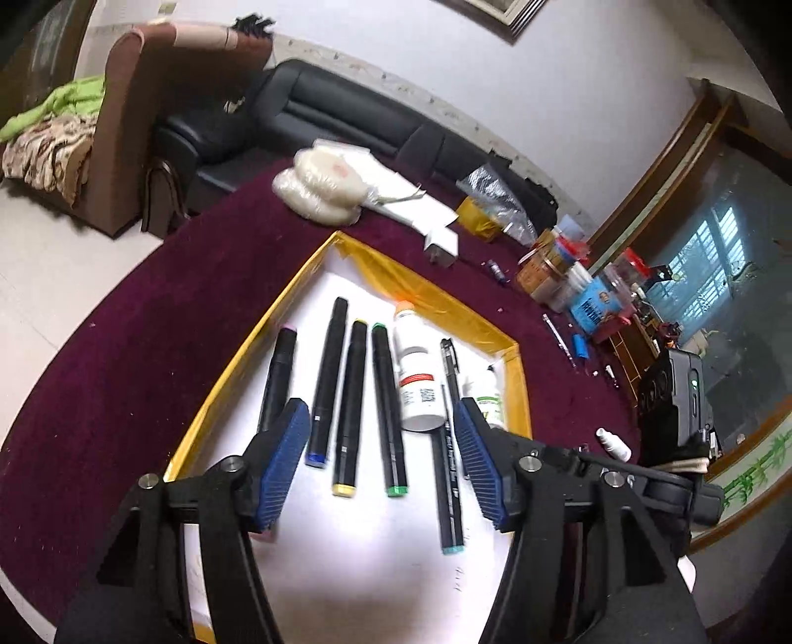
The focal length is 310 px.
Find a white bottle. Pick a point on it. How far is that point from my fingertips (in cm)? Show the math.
Where the fingertips would meet: at (380, 405), depth ≈ 13.1 cm
White bottle: at (421, 405), depth ≈ 20.6 cm
Forward = object depth - fingertip depth = 20.6 - 13.1 = 7.5 cm
Right of the fingertips ≈ 2.9 cm
Down from the fingertips ≈ 2.1 cm
Straight-line distance = sqrt(forward^2 + right^2 + down^2) = sqrt(7.5^2 + 2.9^2 + 2.1^2) = 8.3 cm
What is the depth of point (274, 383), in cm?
18.0
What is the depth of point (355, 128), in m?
1.25
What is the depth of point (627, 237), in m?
1.23
